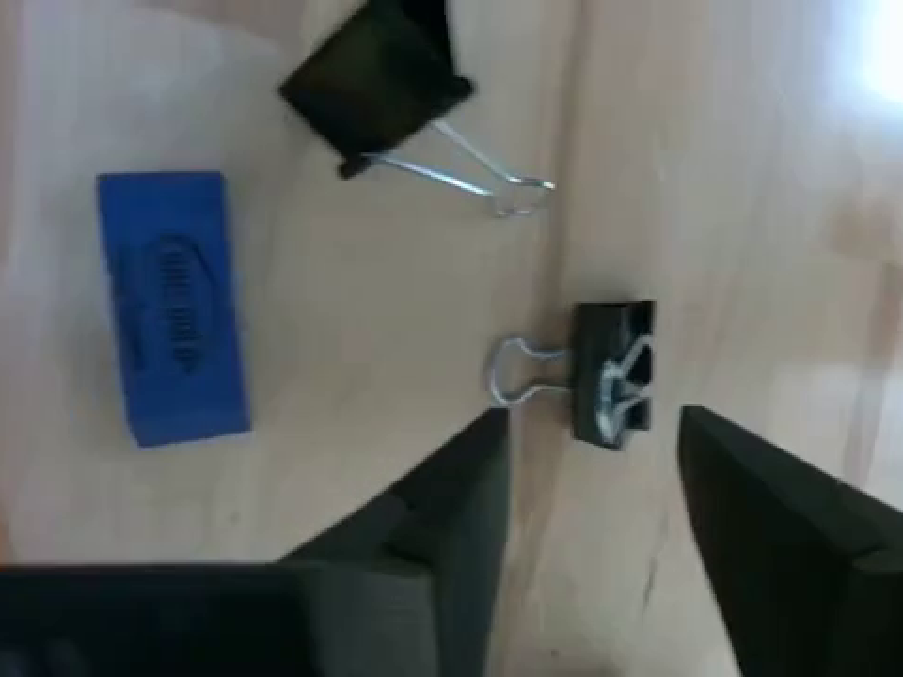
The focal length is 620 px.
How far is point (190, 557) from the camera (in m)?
0.124
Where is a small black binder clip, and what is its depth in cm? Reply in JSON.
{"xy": [606, 373], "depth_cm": 14.2}
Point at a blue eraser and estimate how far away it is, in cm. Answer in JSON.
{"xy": [174, 299], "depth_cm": 11.1}
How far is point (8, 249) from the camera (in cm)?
10.5
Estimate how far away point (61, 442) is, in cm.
11.2
